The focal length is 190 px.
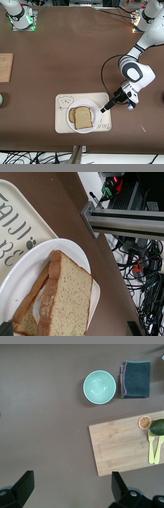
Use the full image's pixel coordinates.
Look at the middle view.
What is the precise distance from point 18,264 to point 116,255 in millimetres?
395

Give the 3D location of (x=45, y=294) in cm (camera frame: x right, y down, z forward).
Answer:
(-5.1, 5.6, 26.4)

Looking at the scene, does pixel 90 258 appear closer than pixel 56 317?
No

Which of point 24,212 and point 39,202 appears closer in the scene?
point 24,212

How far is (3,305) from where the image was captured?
9.65 inches

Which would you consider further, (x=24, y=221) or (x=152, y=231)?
(x=152, y=231)

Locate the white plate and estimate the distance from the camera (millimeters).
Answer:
(21,278), 276 millimeters

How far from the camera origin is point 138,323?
97.9cm

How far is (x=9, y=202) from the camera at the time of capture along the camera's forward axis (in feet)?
0.810

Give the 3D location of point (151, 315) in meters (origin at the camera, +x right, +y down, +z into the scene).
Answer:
(0.428, 0.376, 1.166)

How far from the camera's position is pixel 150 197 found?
1.744 ft

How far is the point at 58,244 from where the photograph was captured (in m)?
0.292

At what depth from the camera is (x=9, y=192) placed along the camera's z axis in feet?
0.795

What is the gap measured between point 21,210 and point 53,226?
0.247 ft

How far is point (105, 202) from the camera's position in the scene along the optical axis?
1.547ft

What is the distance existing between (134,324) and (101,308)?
1.389 ft

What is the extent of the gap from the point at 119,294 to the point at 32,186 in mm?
498

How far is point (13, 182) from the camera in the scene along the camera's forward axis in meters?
0.250
